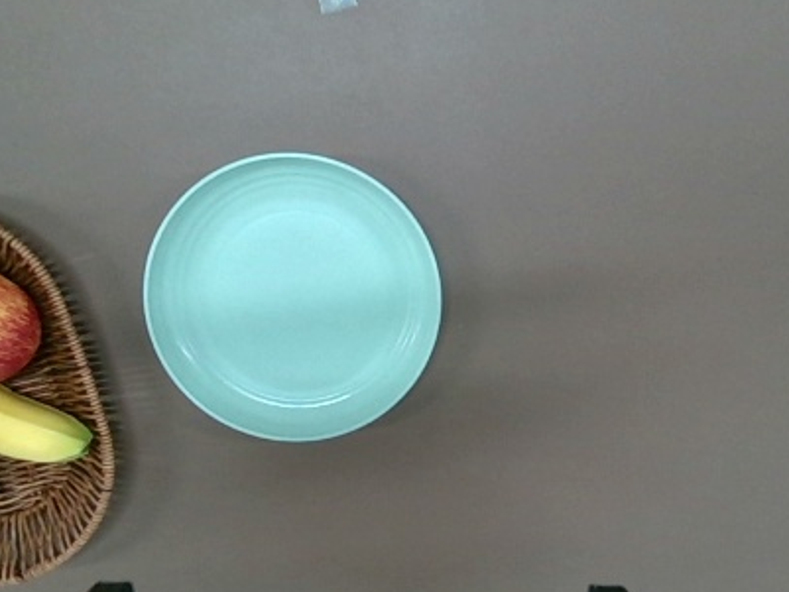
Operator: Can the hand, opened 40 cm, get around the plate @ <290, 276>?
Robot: yes
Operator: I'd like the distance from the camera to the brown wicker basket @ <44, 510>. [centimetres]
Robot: 55.0 cm from the camera.
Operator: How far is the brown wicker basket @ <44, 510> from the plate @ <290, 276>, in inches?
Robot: About 9.8 in apart.
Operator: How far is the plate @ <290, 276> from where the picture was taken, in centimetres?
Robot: 52.8 cm from the camera.
